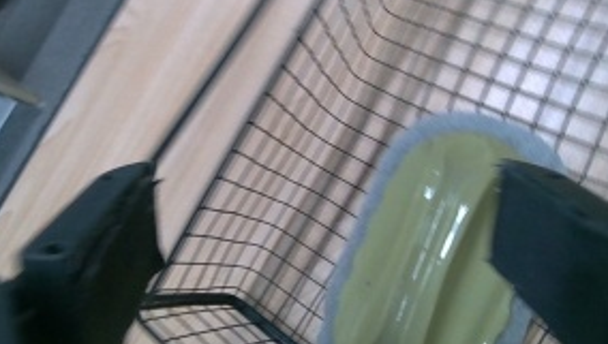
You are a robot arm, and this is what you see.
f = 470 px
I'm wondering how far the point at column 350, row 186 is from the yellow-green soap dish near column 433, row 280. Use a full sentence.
The point at column 350, row 186 lies at a distance from the yellow-green soap dish near column 433, row 280 of about 3.0 in.
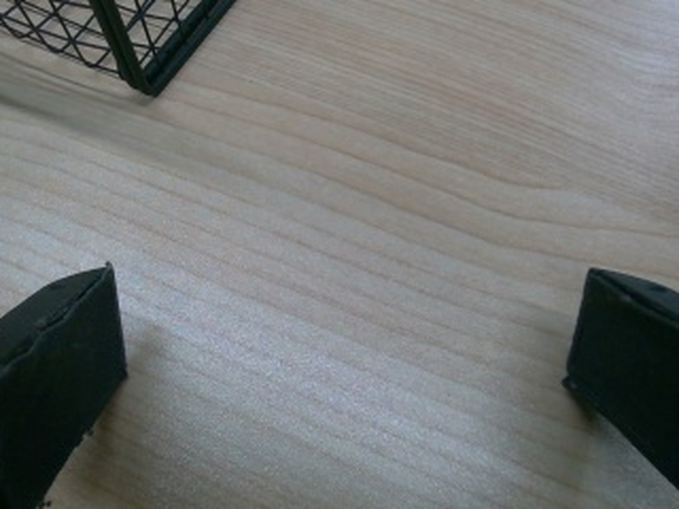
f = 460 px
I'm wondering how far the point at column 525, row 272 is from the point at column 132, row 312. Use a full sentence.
The point at column 525, row 272 lies at a distance from the point at column 132, row 312 of about 3.5 in.
